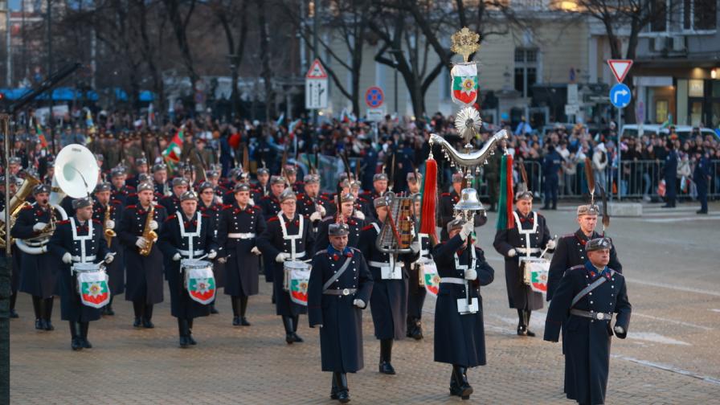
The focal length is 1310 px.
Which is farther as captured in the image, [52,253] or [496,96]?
[496,96]

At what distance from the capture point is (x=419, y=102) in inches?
1655

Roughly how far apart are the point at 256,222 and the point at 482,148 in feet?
17.5

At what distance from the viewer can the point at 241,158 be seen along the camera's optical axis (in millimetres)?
38281

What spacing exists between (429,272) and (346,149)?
20.1 meters

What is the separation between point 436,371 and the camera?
1386 centimetres

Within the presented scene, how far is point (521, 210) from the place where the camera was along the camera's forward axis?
16.2 meters

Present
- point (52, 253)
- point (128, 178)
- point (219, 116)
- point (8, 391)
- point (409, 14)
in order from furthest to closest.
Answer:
point (219, 116), point (409, 14), point (128, 178), point (52, 253), point (8, 391)

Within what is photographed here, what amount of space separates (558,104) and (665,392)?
3912cm

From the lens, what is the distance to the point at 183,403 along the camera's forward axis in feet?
40.5

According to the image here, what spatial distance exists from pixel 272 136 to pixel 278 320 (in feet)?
72.7

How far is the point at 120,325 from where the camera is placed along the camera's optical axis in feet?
56.2

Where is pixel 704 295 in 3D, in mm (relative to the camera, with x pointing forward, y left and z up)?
(18750, -4912, -1324)

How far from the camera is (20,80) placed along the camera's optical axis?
217 ft

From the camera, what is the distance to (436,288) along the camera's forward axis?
604 inches

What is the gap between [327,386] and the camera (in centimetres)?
1323

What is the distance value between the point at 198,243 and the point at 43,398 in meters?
4.04

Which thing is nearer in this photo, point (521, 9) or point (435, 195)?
point (435, 195)

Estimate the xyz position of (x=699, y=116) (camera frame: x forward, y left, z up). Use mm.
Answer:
(44594, -11518, 2903)

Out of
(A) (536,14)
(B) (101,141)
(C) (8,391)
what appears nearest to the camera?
(C) (8,391)

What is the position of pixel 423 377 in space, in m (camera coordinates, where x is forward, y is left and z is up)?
(13.56, -0.66, -1.80)

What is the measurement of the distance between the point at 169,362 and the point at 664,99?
35383mm

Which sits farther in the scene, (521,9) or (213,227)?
(521,9)
